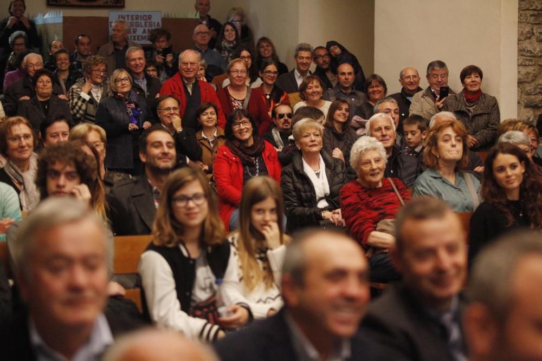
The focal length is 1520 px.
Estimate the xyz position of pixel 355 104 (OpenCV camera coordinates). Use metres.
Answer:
(0.83, -0.75, 14.96)

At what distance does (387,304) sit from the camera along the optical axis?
4.48 metres

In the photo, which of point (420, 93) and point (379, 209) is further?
point (420, 93)

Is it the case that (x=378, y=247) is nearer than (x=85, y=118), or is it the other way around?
(x=378, y=247)

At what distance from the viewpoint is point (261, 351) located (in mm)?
3941

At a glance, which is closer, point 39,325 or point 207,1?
point 39,325

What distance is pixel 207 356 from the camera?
2.69 m

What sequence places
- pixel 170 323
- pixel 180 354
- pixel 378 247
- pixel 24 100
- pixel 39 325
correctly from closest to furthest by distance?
pixel 180 354 → pixel 39 325 → pixel 170 323 → pixel 378 247 → pixel 24 100

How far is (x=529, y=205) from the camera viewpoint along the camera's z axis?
26.5 feet

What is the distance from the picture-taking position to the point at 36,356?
3805mm

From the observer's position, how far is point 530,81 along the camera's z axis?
48.0 ft

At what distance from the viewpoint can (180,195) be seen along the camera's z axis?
629 cm

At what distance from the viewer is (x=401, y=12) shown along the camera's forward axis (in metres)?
16.2

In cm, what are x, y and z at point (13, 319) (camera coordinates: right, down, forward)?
(-67, 36, 393)

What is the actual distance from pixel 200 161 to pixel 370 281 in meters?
3.67

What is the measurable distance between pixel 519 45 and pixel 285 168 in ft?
16.5

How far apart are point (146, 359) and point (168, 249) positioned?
3.48m

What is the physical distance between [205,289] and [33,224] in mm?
2676

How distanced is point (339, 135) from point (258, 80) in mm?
3660

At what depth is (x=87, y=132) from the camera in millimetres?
9326

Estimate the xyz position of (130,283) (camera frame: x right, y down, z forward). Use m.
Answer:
(-0.67, 0.49, 7.17)

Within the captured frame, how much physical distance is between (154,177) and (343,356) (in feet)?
14.1

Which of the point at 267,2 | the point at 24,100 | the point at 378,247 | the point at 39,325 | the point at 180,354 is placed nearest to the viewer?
the point at 180,354
